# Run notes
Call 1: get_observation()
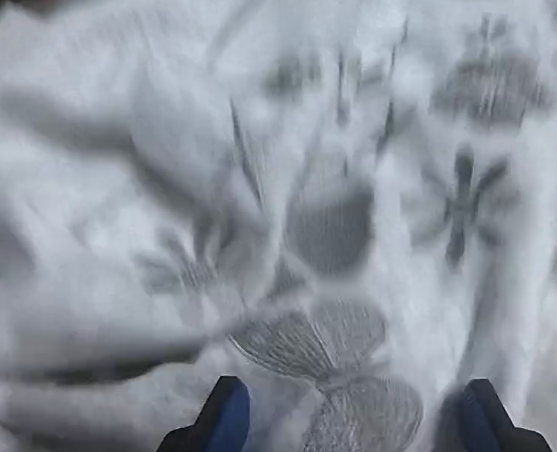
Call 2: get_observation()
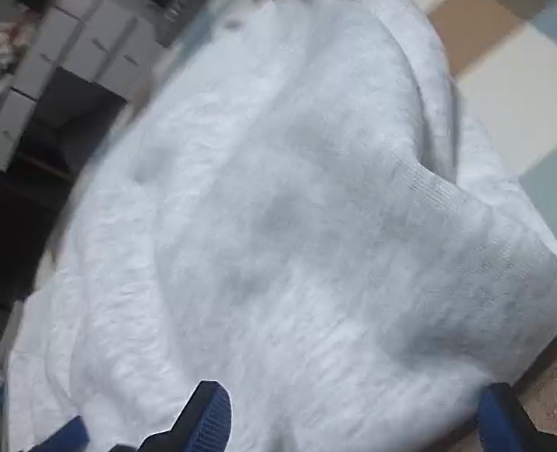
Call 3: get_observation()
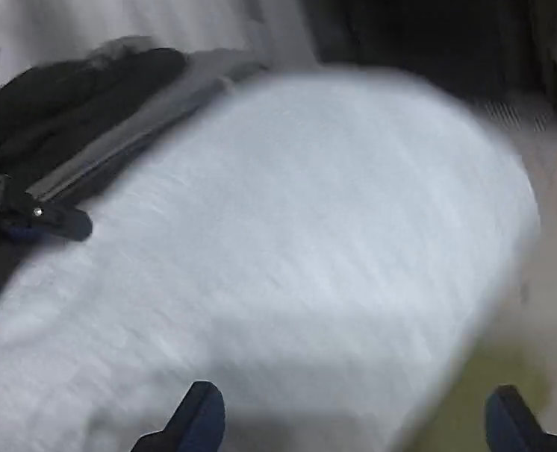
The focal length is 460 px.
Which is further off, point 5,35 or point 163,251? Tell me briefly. Looking at point 5,35 and point 163,251, the one further back is point 5,35.
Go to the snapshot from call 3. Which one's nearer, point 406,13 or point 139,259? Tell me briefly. From the camera's viewpoint, the closer of point 406,13 and point 139,259 is point 139,259.
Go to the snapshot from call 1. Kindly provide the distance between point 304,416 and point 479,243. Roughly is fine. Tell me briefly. Straight-line distance, point 304,416 to point 479,243: 3 inches.
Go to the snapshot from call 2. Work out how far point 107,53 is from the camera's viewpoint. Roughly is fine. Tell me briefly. Along the camera's viewing axis, point 107,53 is 61 inches out.
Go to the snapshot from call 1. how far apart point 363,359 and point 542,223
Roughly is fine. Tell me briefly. The vector from point 363,359 to point 542,223 has a length of 3 inches.
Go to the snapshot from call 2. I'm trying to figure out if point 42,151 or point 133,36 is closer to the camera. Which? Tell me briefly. Of point 133,36 and point 42,151, the one nearer the lens is point 133,36.
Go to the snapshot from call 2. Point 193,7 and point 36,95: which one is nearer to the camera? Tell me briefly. In the depth comparison of point 193,7 and point 36,95, the closer one is point 193,7.
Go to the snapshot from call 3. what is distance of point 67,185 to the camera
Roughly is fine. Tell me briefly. The range from the camera to point 67,185 is 39 inches.
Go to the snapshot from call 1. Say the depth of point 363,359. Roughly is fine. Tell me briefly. The camera sees point 363,359 at a depth of 5 inches.
